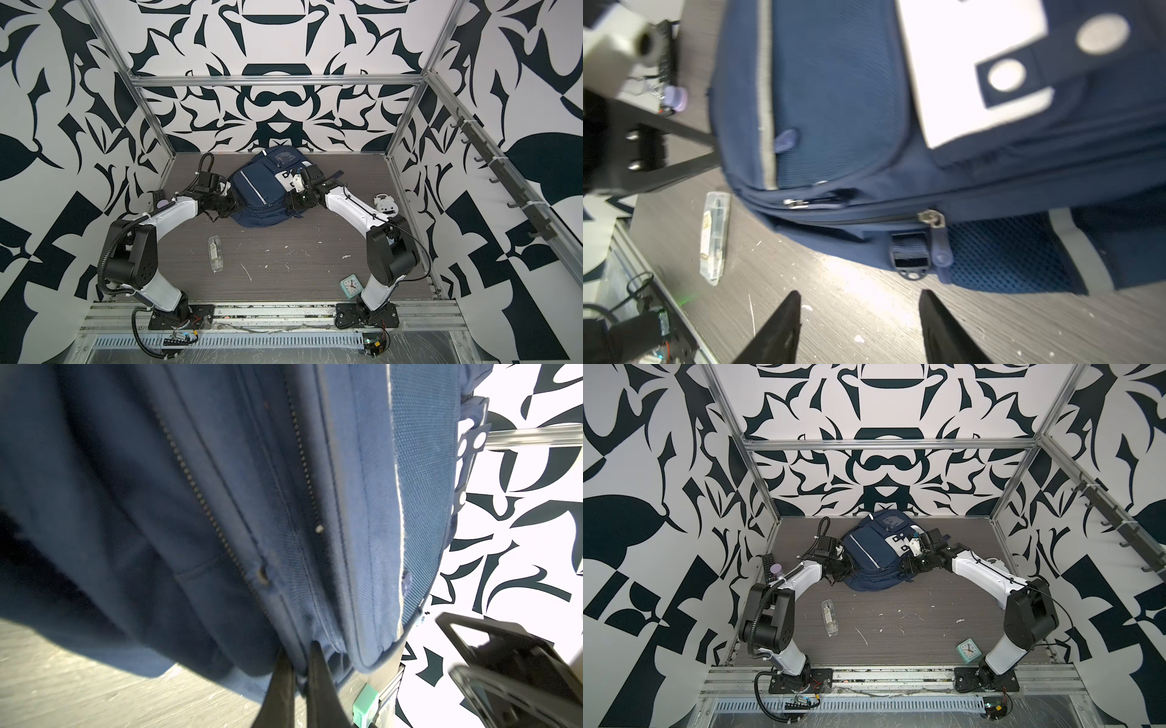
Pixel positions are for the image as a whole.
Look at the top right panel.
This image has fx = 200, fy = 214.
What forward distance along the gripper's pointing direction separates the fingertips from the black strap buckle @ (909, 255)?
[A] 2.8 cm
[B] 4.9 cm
B
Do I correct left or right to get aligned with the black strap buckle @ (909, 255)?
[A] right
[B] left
A
